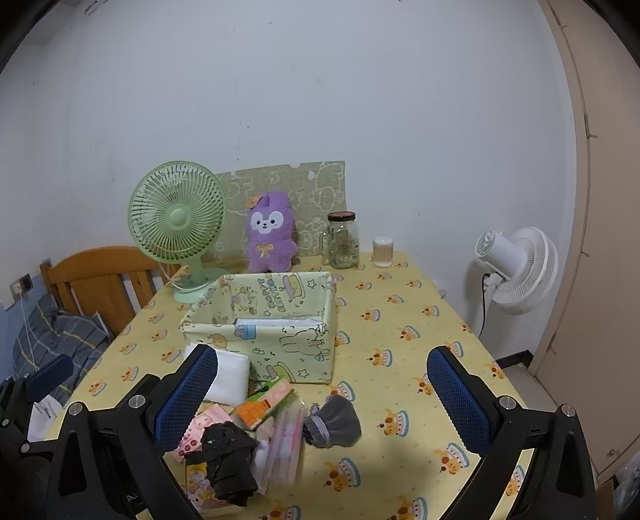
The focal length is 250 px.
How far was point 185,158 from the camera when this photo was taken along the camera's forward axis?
658 mm

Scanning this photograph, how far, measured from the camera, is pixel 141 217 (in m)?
0.416

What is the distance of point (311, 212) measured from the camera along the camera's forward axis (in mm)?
738

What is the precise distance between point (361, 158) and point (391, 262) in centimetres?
31.0

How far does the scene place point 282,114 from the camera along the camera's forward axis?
0.634 m

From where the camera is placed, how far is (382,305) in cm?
48.4

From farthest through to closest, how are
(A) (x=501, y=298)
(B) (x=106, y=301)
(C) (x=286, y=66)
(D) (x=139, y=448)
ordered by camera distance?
(B) (x=106, y=301)
(A) (x=501, y=298)
(C) (x=286, y=66)
(D) (x=139, y=448)

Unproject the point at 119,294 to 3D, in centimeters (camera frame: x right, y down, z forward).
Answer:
(-80.9, 12.5, 77.7)

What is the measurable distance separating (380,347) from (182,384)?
0.344m

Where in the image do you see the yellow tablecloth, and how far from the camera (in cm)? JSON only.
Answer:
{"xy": [406, 322], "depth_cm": 42.3}

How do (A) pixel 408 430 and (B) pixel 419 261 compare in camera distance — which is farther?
(B) pixel 419 261

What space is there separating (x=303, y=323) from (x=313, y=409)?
0.196m

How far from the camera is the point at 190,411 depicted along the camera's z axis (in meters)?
0.073

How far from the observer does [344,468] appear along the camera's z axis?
0.191 meters

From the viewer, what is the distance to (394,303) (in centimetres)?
48.9

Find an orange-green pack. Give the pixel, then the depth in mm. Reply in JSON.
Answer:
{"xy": [264, 402], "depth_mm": 233}

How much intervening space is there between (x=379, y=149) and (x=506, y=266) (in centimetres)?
51.2

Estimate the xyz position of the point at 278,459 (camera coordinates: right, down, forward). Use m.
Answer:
(-0.040, 0.189, 0.184)

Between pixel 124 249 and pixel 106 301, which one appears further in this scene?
pixel 106 301

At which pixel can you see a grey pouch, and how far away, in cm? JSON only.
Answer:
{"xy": [333, 421], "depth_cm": 21.8}
